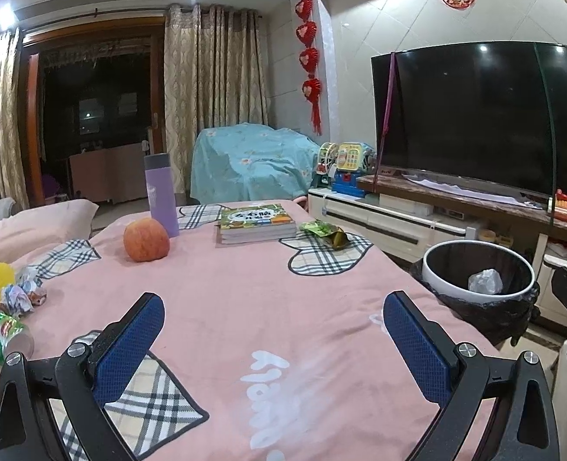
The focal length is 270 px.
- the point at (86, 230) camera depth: 5ft
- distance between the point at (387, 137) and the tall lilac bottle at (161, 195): 4ft
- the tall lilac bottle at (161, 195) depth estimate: 2ft
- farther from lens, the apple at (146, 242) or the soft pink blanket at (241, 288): the apple
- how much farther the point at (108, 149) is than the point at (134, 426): 9ft
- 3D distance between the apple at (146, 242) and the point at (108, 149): 12ft
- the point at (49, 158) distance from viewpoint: 8ft
